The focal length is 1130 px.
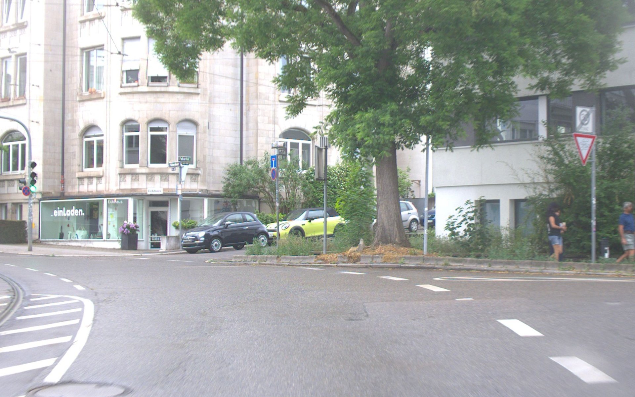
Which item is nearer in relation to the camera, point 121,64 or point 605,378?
point 605,378

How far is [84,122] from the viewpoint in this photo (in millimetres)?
53521

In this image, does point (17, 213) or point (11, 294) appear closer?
point (11, 294)

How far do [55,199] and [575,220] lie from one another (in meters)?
30.4

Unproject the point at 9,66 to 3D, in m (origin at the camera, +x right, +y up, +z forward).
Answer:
(-15.17, 6.30, 56.12)

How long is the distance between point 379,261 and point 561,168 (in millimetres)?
9360

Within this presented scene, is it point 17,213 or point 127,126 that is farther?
point 17,213

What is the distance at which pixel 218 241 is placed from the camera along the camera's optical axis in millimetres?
42193

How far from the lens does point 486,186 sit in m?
36.5

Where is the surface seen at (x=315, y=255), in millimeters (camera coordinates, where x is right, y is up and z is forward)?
(-5, -1583, 29640)

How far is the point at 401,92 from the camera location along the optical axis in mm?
27719

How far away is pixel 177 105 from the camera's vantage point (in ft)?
164

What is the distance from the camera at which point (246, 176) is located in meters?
49.3

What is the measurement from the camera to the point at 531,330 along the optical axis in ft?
41.0

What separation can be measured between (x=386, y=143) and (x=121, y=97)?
27.7 metres

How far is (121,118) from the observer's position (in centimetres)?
5166

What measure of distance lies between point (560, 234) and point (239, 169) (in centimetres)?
2474

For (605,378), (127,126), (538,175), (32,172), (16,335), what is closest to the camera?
(605,378)

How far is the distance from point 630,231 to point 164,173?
27.3 m

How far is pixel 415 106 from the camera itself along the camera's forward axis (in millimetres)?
27230

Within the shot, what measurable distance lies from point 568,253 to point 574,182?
93.5 inches

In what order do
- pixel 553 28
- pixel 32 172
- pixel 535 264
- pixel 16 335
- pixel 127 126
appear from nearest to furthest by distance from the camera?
pixel 16 335 → pixel 535 264 → pixel 553 28 → pixel 127 126 → pixel 32 172

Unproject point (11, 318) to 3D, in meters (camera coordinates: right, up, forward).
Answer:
(-3.95, -1.60, 14.73)
